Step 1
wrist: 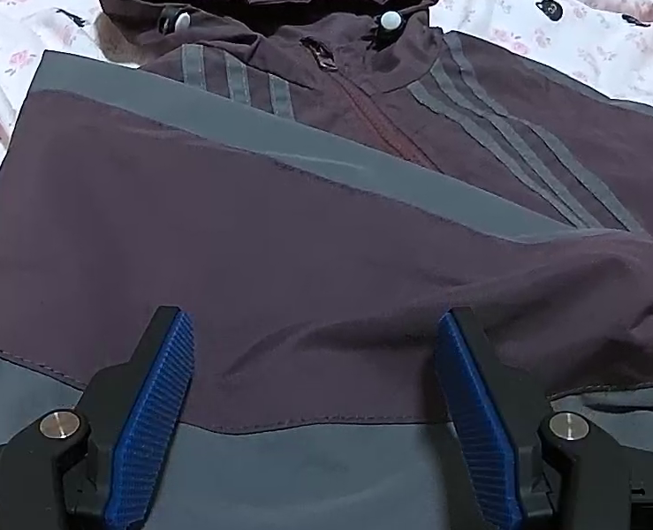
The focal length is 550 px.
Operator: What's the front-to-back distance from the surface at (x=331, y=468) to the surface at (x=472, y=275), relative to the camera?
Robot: Approx. 3.3 cm.
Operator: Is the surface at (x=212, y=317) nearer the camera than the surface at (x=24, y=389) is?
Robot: No.
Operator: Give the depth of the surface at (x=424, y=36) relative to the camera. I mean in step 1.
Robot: Approx. 27.6 cm.
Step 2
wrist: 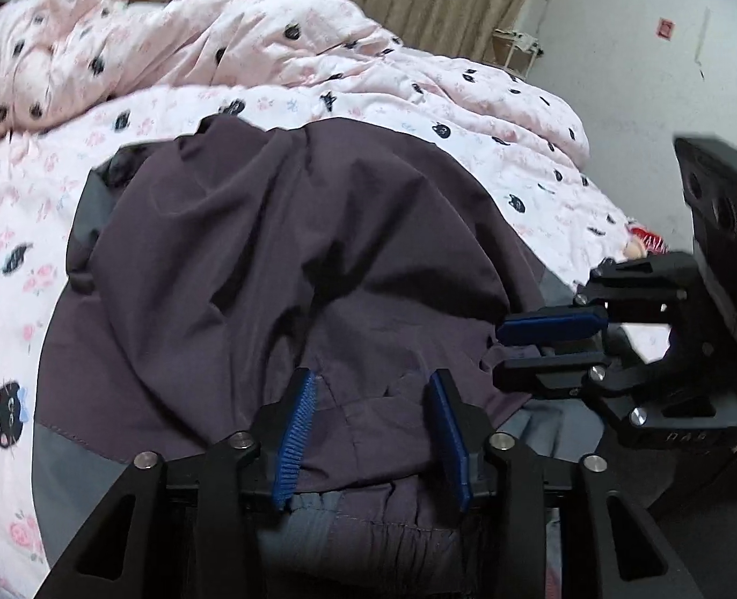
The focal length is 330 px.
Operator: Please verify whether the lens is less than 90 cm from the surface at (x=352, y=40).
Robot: Yes.
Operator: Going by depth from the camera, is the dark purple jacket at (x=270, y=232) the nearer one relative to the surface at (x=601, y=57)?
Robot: Yes.
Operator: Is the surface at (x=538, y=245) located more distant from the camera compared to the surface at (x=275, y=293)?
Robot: Yes.
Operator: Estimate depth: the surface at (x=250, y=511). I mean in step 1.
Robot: Approx. 10.6 cm.
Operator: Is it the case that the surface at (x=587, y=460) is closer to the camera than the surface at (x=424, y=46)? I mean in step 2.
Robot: Yes.
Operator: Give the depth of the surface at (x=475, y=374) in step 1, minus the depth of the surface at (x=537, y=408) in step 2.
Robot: -3.7 cm.
